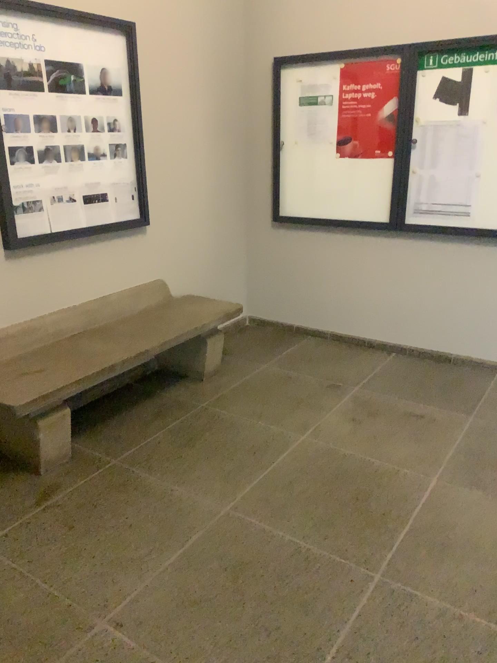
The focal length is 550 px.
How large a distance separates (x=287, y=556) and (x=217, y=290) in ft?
8.32

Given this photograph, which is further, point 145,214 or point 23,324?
point 145,214

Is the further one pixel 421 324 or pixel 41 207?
pixel 421 324

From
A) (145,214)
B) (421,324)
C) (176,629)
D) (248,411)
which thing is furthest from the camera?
(421,324)

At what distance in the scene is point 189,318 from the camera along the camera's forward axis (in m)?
3.38

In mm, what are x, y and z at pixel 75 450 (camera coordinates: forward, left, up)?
(2775, 871, -639)

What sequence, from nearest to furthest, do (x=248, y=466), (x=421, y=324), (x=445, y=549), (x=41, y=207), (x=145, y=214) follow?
(x=445, y=549)
(x=248, y=466)
(x=41, y=207)
(x=145, y=214)
(x=421, y=324)

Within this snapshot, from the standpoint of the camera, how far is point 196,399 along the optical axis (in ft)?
10.8

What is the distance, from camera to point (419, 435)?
9.41 feet

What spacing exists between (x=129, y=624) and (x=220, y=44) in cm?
357

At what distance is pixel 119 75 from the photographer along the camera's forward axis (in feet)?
10.2

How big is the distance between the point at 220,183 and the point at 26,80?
67.1 inches

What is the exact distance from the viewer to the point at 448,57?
3.25 m

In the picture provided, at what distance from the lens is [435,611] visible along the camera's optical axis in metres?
1.82

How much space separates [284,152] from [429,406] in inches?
81.9

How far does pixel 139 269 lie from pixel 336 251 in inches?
56.7

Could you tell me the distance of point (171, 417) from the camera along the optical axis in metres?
3.10

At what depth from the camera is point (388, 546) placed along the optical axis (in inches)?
82.4

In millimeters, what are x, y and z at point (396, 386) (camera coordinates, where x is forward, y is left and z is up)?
(3426, -927, -385)

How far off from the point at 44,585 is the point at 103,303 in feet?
5.60

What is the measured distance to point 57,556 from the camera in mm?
2068

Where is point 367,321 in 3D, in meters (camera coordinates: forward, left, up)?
(4.02, -0.88, 0.02)

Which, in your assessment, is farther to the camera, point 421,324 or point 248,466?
point 421,324
